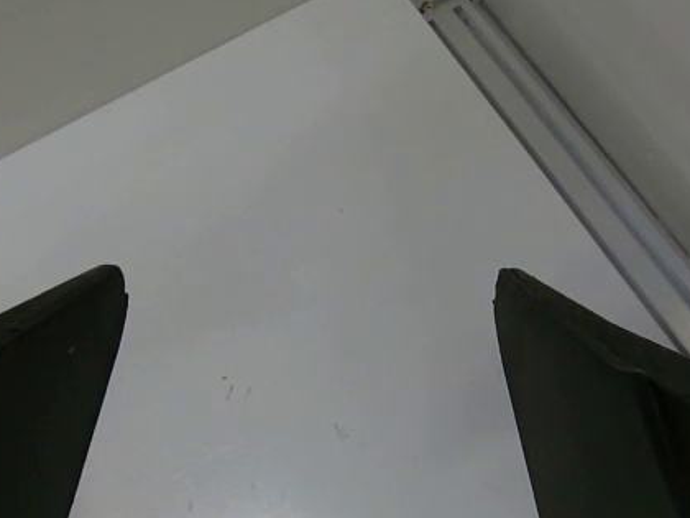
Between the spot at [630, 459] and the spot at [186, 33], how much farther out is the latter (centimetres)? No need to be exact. 47 cm behind.
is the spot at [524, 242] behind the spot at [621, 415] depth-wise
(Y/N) Y
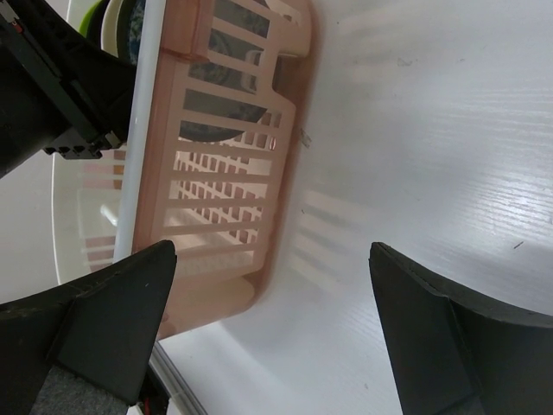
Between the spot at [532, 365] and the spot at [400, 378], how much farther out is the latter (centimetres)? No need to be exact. 6 cm behind.
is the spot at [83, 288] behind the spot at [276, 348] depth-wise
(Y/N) N
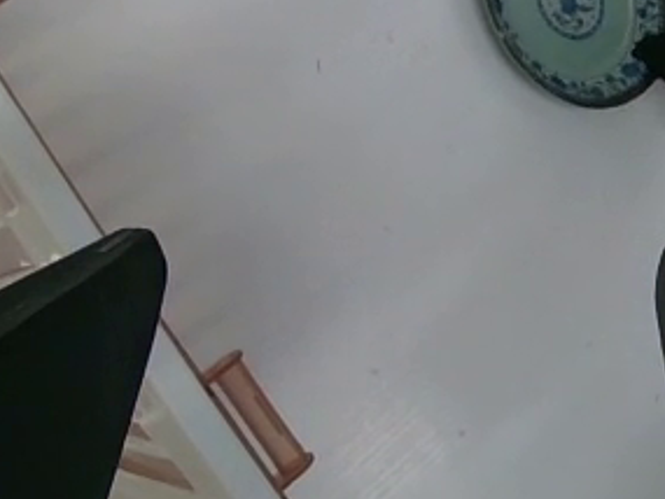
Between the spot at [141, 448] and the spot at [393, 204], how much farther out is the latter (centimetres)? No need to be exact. 17 cm behind.
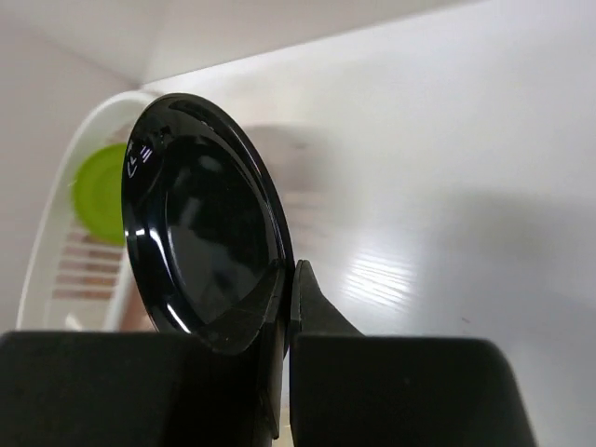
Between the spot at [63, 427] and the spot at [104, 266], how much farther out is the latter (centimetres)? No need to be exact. 57 cm behind.
